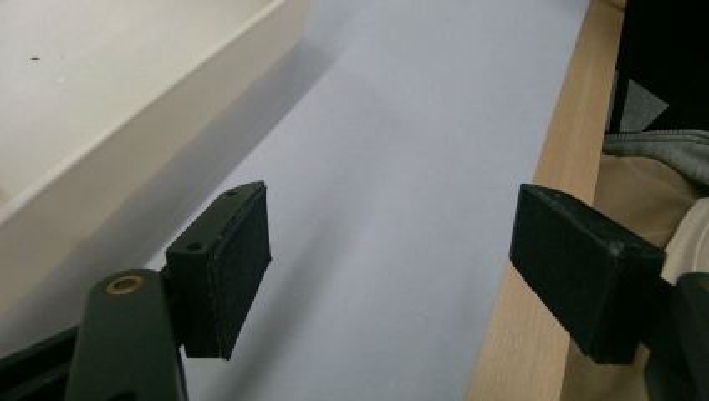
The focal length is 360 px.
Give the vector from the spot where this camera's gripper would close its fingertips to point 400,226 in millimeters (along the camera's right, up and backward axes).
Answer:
(12, -6, -62)

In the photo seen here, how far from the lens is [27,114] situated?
0.497 ft

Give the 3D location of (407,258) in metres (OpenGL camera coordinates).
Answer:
(0.025, -0.027, -0.168)

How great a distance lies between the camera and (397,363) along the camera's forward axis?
5.80 inches

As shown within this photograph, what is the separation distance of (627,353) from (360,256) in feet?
0.341

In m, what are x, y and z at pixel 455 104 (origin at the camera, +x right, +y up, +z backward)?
(0.062, 0.057, -0.218)

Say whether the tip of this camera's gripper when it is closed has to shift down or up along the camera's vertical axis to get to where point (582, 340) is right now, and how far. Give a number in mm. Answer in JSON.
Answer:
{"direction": "down", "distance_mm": 24}

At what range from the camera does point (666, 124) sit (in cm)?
29.7

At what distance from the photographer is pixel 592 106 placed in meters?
0.251

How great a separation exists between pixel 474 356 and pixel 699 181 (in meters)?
0.256

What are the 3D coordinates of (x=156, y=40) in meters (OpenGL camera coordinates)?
(-0.100, 0.081, -0.183)

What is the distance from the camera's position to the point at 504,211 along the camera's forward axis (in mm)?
193

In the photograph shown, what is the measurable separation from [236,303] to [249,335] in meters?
0.066

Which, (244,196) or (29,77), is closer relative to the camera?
(244,196)

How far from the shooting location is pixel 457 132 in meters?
0.208

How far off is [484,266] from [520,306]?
2.5cm

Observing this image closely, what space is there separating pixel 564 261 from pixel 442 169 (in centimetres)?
11.6

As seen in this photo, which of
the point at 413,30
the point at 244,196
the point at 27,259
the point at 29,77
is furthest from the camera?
the point at 413,30

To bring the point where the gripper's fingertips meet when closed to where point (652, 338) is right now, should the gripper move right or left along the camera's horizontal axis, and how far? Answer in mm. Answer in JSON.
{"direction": "right", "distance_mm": 47}

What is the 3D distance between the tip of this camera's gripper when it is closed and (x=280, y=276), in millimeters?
61

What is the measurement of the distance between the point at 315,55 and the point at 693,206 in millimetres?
280

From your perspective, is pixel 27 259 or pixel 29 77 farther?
pixel 29 77

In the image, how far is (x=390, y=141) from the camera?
194mm

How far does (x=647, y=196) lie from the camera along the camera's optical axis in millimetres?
274

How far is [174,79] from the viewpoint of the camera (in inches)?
4.70

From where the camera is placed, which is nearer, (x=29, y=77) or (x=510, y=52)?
(x=29, y=77)

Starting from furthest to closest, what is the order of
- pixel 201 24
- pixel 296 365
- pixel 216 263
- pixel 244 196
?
pixel 201 24 > pixel 296 365 > pixel 244 196 > pixel 216 263
